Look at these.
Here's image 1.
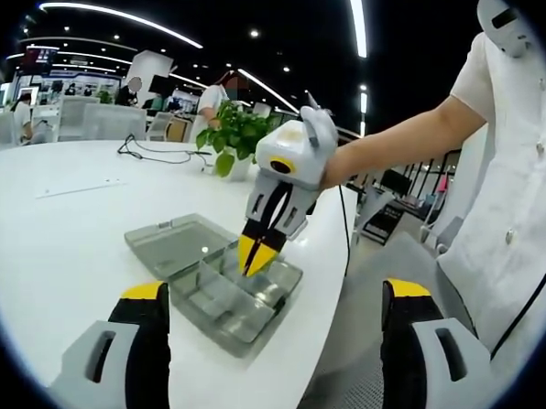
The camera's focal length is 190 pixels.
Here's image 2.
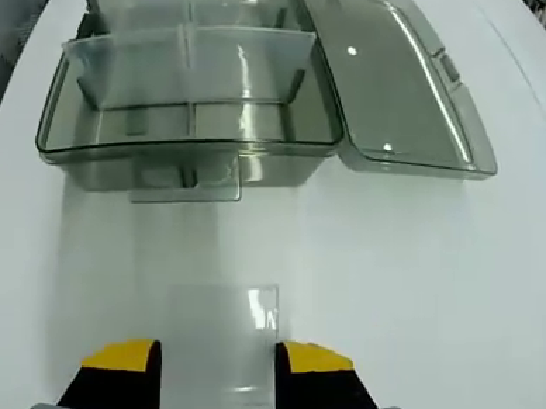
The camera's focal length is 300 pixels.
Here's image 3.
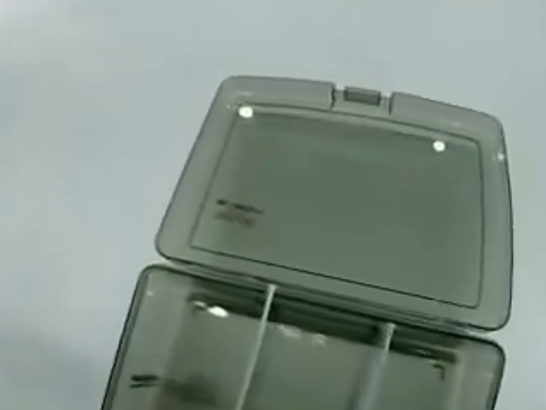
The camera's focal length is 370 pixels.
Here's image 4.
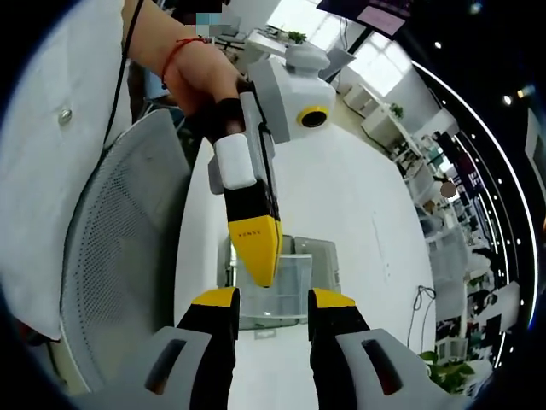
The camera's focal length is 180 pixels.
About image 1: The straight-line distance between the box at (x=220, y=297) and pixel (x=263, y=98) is 6.2 meters.
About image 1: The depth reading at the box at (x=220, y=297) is 0.2 meters.
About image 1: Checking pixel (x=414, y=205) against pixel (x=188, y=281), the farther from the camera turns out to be pixel (x=414, y=205).
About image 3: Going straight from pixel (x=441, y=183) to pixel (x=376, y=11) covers 0.2 meters.
